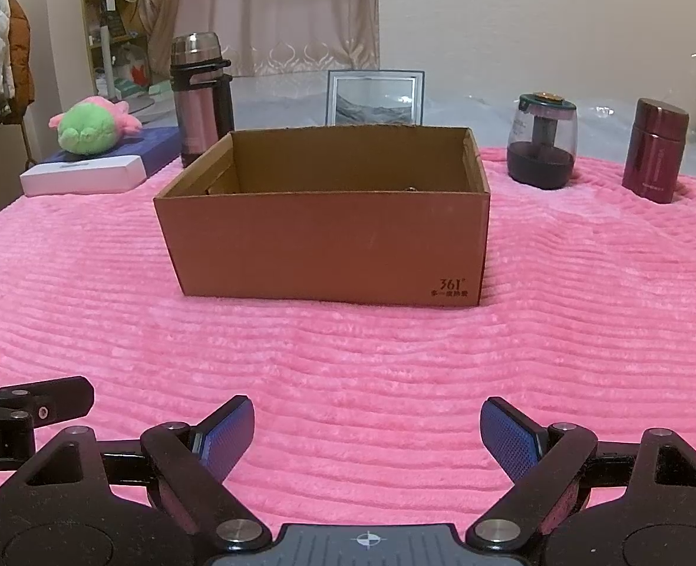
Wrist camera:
direct distance point (336, 358)–point (89, 262) (inches) ... 17
point (347, 160) or point (500, 381) farther away ... point (347, 160)
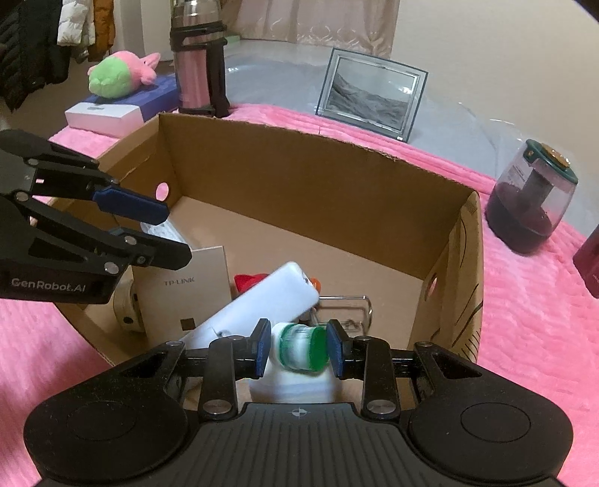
direct distance point (373, 184)–point (417, 380) (inches) ... 7
point (373, 184) or point (400, 82) farther away ... point (400, 82)
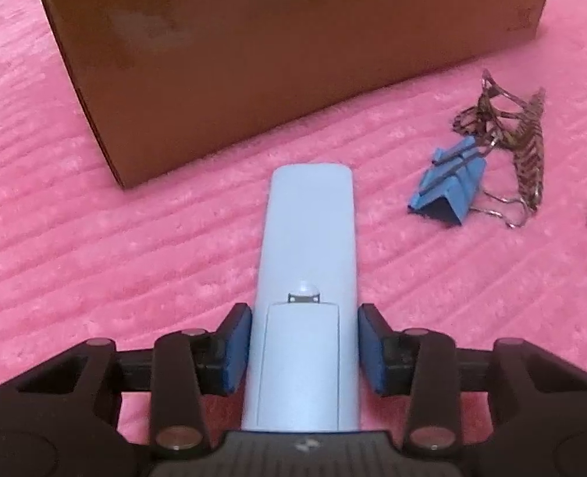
direct distance point (526, 0)–point (397, 110) (inches) ... 6
point (163, 88) or point (539, 125) farther away ... point (539, 125)
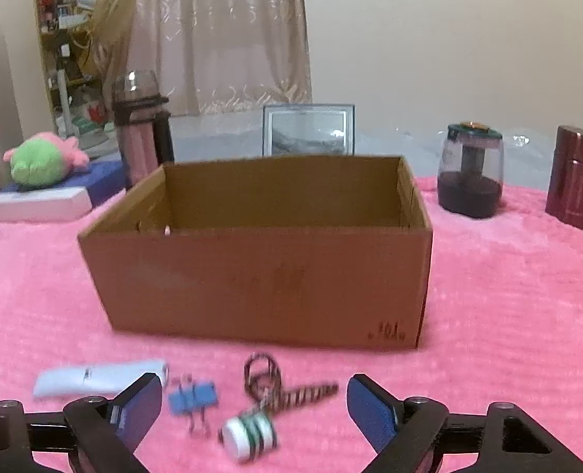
direct distance point (331, 75)–point (258, 148) (inches) ... 17
point (552, 364) or point (442, 8) farther away ... point (442, 8)
